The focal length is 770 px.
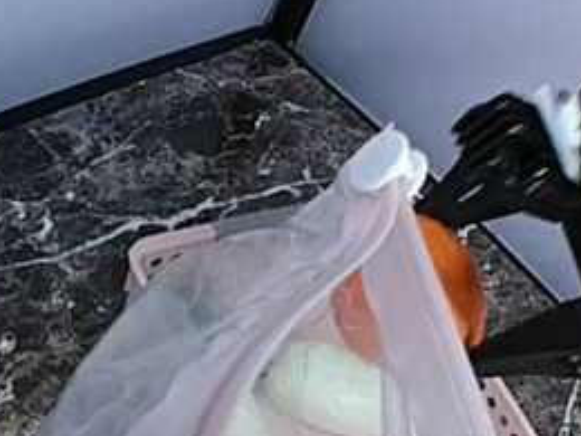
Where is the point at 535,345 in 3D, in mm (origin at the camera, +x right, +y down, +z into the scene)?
(99, 49, 295)

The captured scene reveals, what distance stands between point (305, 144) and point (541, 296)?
0.272 m

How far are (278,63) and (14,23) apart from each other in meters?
0.307

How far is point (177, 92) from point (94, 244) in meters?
0.209

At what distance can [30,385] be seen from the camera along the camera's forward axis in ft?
1.497

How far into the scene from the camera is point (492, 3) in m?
0.731

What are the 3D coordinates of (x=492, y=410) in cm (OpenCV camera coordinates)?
(14.1, 12.8, 50.3)

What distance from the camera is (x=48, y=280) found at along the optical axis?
0.514m

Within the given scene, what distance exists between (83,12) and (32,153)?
13.5cm

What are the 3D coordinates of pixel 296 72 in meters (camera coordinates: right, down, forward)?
(0.008, -0.152, 0.797)

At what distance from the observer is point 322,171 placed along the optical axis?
0.705 meters

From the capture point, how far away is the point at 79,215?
56.2cm

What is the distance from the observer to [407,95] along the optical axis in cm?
83.7

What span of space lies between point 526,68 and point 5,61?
0.489 metres

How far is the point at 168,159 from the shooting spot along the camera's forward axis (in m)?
0.638

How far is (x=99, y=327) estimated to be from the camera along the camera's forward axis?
1.664 ft

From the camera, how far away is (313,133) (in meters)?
0.739
